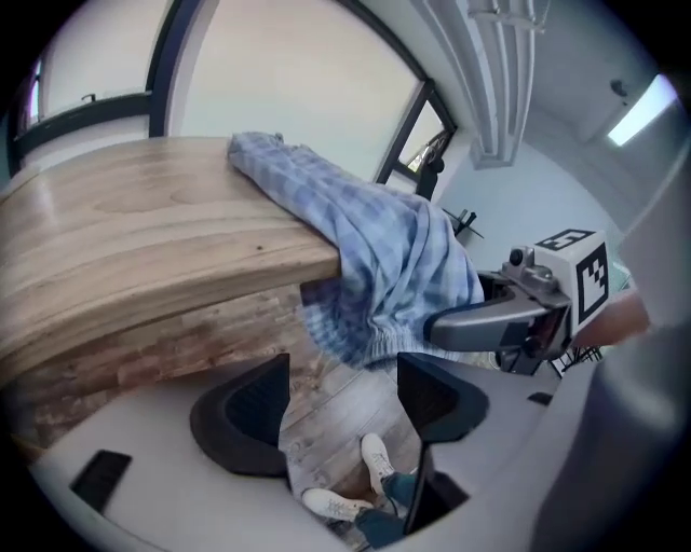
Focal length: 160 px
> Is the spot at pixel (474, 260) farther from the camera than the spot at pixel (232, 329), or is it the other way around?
the spot at pixel (474, 260)
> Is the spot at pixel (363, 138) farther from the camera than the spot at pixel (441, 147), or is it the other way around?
the spot at pixel (441, 147)
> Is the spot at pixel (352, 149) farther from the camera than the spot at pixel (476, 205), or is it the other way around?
the spot at pixel (476, 205)
